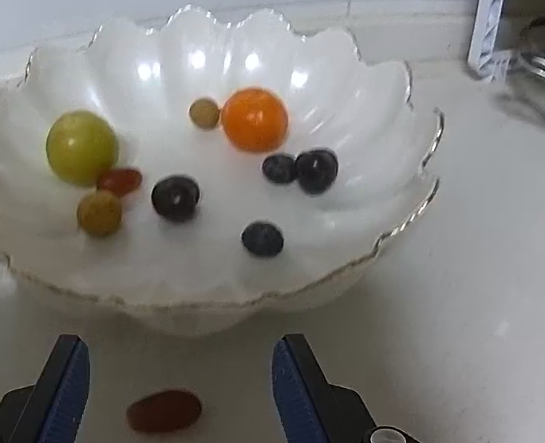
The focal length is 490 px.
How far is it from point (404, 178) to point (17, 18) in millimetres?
309

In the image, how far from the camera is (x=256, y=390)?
8.55 inches

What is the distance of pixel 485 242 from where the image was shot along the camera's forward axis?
290mm

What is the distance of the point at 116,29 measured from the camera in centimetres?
34.4

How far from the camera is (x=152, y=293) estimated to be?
9.42 inches

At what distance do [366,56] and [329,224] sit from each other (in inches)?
9.11

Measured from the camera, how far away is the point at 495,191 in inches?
12.74

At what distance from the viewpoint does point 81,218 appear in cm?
25.8

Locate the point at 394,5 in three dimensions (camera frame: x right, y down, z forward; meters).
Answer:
(0.122, -0.199, 0.424)

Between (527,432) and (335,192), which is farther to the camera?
(335,192)

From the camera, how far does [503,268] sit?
0.900 feet

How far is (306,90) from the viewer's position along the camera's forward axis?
0.343m

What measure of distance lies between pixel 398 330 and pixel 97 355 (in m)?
0.151

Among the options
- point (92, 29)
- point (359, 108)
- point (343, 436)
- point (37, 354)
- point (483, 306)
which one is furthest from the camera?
point (92, 29)

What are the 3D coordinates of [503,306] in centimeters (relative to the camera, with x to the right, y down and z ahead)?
(13.2, 4.7, 25.5)

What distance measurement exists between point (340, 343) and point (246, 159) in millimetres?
142

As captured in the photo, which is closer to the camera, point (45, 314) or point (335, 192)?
point (45, 314)

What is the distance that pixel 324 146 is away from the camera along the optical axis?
1.049ft

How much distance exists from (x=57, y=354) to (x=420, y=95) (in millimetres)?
385

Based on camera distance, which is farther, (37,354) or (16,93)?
(16,93)

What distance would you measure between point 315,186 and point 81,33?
0.229 m

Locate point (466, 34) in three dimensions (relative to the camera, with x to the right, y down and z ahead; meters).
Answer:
(0.206, -0.186, 0.454)

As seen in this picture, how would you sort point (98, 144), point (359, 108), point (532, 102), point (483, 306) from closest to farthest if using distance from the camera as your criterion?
1. point (483, 306)
2. point (98, 144)
3. point (359, 108)
4. point (532, 102)
